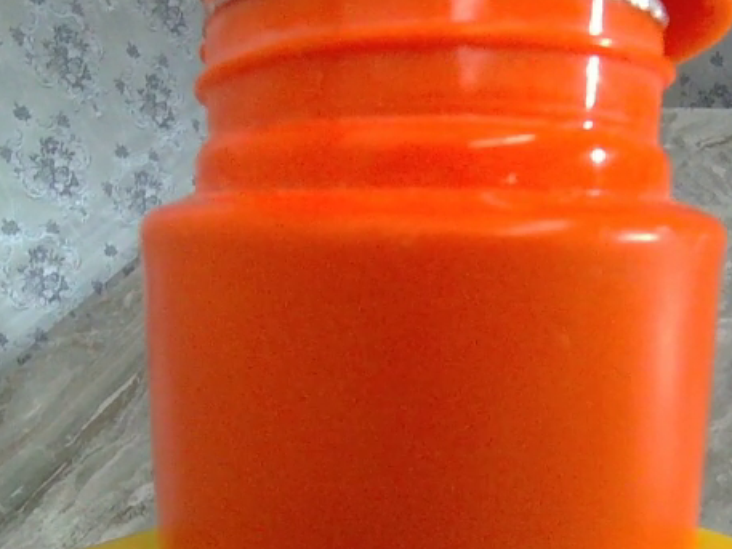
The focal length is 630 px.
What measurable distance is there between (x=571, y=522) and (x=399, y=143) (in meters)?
0.03

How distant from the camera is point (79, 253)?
549 mm

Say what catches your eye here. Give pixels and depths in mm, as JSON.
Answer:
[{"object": "bottle", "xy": [431, 404], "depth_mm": 46}]

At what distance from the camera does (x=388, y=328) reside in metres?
0.04

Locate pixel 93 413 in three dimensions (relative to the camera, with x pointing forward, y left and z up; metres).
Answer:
(0.426, 0.181, -0.093)

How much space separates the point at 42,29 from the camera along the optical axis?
508 mm

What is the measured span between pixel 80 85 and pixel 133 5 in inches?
3.59

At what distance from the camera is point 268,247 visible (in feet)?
0.15

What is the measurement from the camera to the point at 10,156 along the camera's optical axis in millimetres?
497

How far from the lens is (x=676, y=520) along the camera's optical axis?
0.05m

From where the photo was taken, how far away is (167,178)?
61.4 centimetres

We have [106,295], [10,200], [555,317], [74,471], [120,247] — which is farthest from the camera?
[120,247]

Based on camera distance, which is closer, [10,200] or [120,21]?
[10,200]

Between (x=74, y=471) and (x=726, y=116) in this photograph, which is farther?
(x=726, y=116)

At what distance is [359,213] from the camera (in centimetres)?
4.6

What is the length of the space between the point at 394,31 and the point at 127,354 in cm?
46.3

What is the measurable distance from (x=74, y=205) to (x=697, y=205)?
0.49 m

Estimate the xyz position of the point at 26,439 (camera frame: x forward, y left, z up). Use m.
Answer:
(0.424, 0.223, -0.109)
